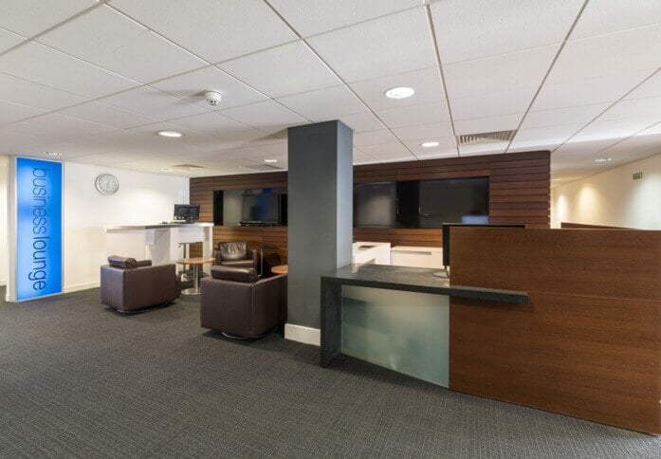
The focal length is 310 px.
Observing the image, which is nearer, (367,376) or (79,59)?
(79,59)

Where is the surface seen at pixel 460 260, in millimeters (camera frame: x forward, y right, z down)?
(2578, 1075, 255)

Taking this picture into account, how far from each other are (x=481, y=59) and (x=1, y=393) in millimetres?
4451

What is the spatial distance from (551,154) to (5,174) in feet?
34.1

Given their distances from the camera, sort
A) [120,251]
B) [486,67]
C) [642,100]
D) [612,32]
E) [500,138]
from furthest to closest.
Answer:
1. [120,251]
2. [500,138]
3. [642,100]
4. [486,67]
5. [612,32]

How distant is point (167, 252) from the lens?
6203 millimetres

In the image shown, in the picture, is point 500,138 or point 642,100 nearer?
point 642,100

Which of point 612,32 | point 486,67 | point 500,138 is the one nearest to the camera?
point 612,32

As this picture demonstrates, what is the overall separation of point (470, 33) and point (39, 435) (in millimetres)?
3685

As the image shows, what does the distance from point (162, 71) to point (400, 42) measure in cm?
167

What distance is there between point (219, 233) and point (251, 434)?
6583mm

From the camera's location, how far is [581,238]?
7.30 ft

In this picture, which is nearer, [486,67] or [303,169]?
[486,67]

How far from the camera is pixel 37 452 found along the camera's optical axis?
1.89 metres

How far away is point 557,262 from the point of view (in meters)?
2.29

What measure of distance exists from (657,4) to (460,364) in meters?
2.53

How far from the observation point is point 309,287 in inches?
139

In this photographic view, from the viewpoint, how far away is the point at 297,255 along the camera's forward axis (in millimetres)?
3594

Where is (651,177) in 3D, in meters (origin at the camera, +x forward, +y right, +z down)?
(5.14, 5.29, -0.85)

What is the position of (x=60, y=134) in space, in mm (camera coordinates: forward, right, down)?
(3889, -3372, -1189)

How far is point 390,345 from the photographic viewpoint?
2.96m

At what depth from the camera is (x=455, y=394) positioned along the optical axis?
8.39 feet

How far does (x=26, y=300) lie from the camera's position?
5.34m
